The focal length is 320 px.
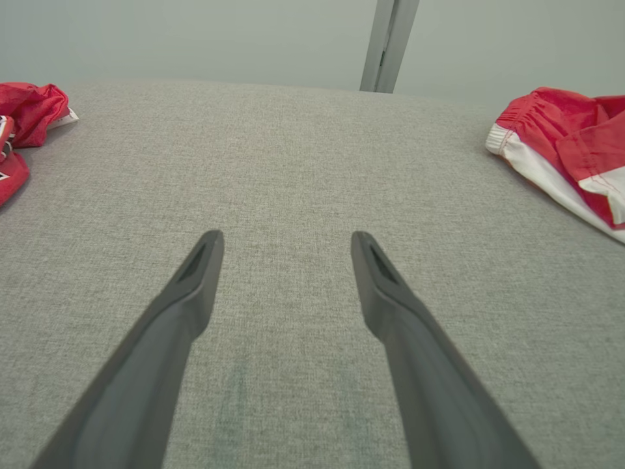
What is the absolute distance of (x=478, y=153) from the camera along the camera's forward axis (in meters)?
0.292

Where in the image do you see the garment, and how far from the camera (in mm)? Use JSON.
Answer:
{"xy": [609, 156], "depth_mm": 236}

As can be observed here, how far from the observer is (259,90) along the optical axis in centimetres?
36.6

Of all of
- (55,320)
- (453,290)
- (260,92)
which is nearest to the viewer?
(55,320)

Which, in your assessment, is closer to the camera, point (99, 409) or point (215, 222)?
point (99, 409)

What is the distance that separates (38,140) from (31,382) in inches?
8.17

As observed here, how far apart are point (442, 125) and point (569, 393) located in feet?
0.829

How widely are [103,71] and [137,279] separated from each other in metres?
0.678

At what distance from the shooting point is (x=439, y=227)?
218 millimetres

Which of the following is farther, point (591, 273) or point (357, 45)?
point (357, 45)

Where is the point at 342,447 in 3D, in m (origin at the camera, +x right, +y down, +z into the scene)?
(0.012, 0.087, 0.132)

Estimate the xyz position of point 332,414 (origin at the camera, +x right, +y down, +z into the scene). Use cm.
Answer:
(0.8, 7.7, 13.9)

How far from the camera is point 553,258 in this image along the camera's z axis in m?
0.212

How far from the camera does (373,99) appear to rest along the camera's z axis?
1.236 ft

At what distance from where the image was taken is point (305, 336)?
0.157 m

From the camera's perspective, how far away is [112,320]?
148mm

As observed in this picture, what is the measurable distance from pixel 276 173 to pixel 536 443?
20.7 cm

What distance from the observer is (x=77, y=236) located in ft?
0.578
